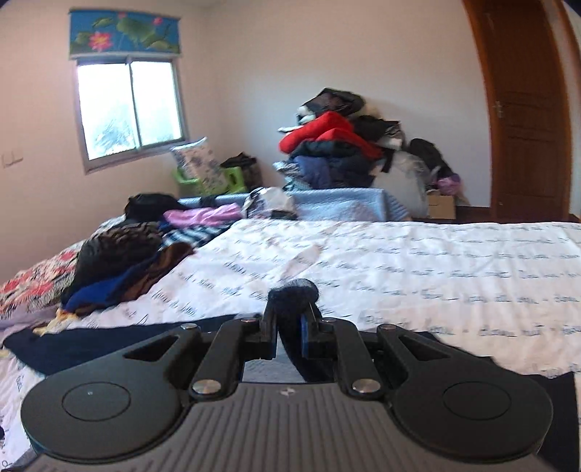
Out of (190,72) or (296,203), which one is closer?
(296,203)

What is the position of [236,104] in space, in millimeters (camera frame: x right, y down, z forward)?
(-546, -1471, 2597)

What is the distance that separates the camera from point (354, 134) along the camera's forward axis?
5.362ft

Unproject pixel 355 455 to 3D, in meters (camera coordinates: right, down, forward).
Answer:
(0.012, 0.037, 0.036)

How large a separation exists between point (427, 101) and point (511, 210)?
3.845 feet

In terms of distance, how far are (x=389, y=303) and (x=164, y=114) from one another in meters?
2.571

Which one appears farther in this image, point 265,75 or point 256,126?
point 256,126

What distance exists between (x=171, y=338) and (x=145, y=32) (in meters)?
2.894

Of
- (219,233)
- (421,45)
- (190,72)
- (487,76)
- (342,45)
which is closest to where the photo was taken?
(219,233)

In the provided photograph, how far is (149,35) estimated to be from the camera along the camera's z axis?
175.6 cm

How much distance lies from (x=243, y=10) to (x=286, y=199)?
2627 millimetres

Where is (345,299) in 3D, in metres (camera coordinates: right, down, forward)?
(0.080, 0.078, 0.363)

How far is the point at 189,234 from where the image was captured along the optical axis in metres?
0.782

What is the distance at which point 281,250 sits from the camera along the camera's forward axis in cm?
55.8

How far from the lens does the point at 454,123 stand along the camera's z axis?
1761 mm

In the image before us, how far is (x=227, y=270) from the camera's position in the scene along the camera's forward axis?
49.9cm

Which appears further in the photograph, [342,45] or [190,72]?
[190,72]

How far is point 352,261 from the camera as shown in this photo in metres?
0.464

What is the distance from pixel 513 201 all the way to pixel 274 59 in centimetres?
255.0

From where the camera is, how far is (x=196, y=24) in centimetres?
219.8

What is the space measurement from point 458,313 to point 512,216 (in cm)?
228.9

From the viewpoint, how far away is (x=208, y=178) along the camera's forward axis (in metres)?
2.207

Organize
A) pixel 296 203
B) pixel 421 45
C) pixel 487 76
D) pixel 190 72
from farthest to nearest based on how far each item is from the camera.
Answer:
pixel 190 72
pixel 421 45
pixel 487 76
pixel 296 203
